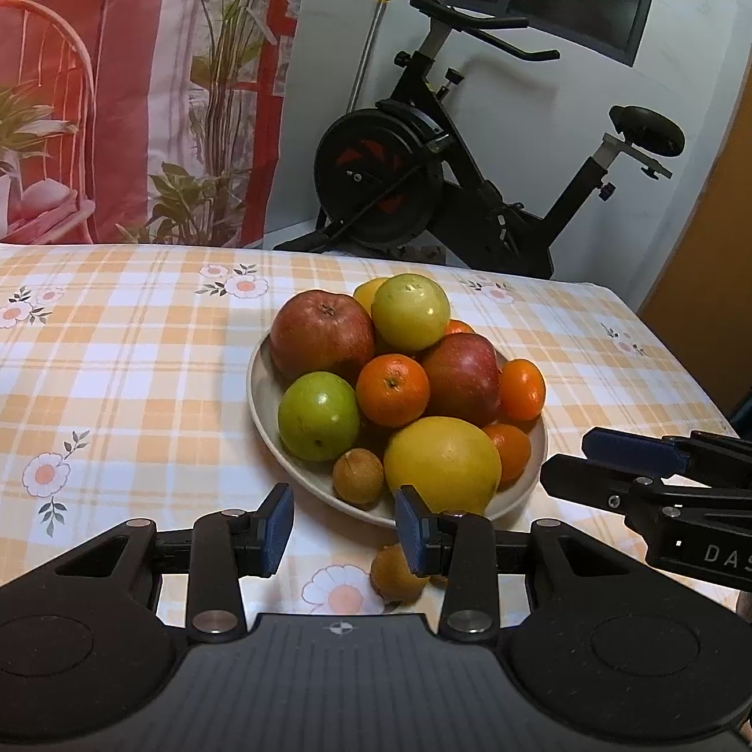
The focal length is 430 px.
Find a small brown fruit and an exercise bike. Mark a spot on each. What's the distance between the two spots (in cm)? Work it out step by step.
Small brown fruit: at (358, 476), depth ≈ 21.2 cm
Exercise bike: at (439, 174), depth ≈ 113.3 cm
Offset in the image plane ≈ 73.7 cm
Depth offset = 113.3 − 21.2 = 92.1 cm
Total distance = √(offset in the image plane² + depth offset²) = √(73.7² + 92.1²) = 118.0 cm
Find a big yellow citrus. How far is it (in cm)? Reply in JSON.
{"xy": [442, 466], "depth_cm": 19.6}
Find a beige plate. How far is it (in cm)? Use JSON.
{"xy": [260, 405], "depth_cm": 24.5}
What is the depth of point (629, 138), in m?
0.737
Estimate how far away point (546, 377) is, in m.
0.350
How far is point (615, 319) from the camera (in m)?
0.479
